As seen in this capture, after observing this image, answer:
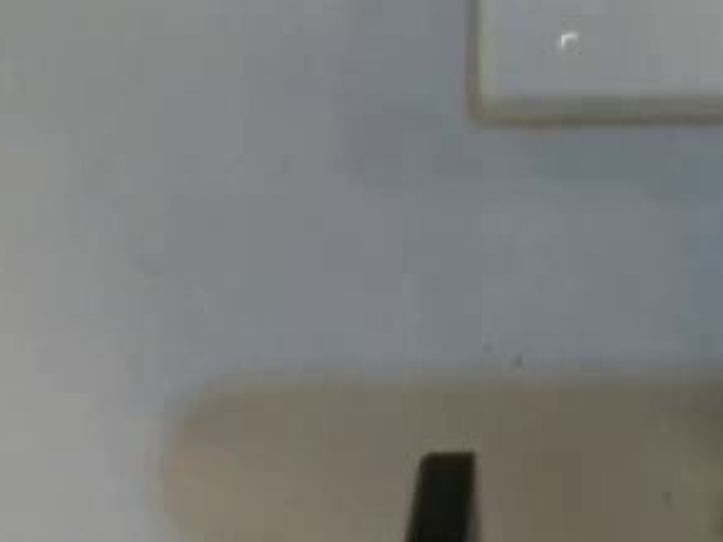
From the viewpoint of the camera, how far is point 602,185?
0.209m

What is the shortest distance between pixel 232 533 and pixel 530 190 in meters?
0.066

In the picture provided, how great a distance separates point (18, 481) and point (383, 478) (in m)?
0.055

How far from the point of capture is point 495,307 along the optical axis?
213 millimetres

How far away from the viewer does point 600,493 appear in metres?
0.208

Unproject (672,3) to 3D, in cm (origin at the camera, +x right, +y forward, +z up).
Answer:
(4.1, 19.3, 3.5)

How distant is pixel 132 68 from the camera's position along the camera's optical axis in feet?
0.745

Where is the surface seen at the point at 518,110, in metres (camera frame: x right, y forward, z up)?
(0.021, 0.201, 0.022)

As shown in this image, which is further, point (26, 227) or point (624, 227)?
point (26, 227)

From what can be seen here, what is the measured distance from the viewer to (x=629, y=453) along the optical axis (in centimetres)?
20.7

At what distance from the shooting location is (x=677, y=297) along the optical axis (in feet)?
0.677

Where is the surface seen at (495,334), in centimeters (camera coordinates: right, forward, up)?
(1.9, 21.2, -0.9)

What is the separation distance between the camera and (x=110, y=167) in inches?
8.95

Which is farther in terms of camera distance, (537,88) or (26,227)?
(26,227)

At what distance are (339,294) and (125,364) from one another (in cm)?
3.3

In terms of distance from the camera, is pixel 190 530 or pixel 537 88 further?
pixel 190 530

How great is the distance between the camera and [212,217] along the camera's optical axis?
22.3cm

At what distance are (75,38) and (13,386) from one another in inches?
2.06

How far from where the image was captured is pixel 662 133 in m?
0.207
